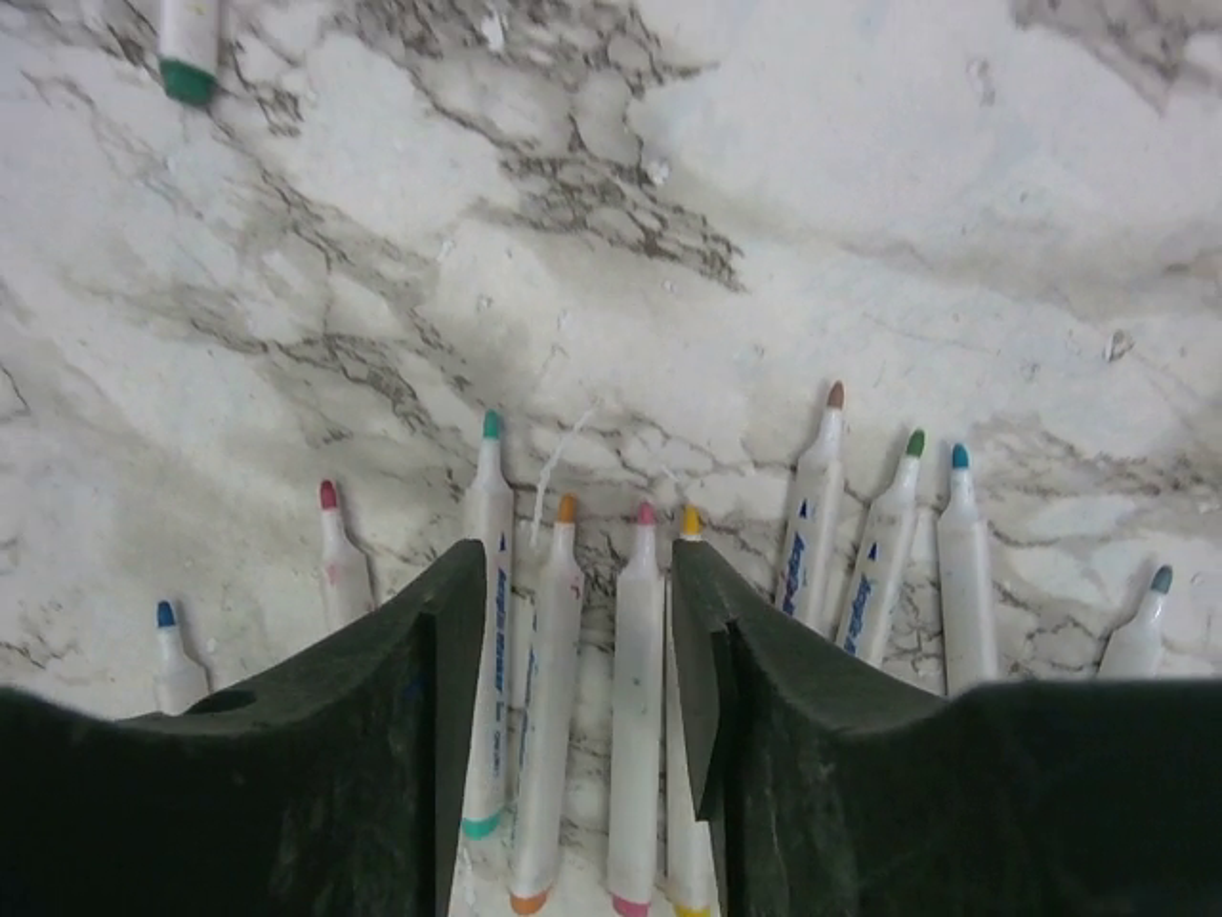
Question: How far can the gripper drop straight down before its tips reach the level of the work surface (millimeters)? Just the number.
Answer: 52

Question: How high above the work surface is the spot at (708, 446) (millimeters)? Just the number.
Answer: 0

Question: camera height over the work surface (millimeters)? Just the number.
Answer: 200

